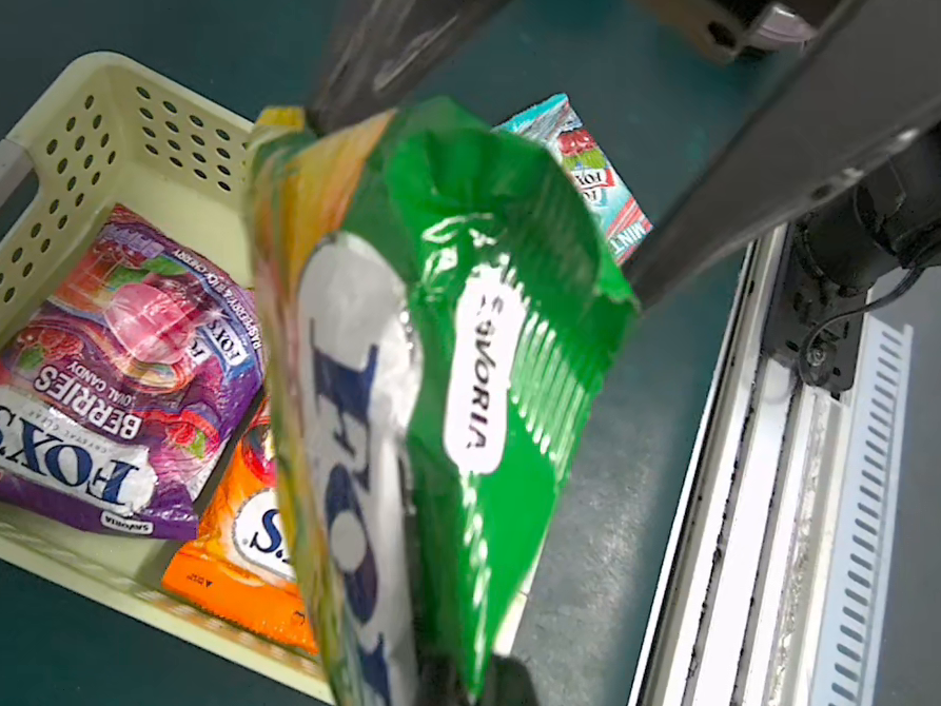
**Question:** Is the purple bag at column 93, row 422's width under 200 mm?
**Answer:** yep

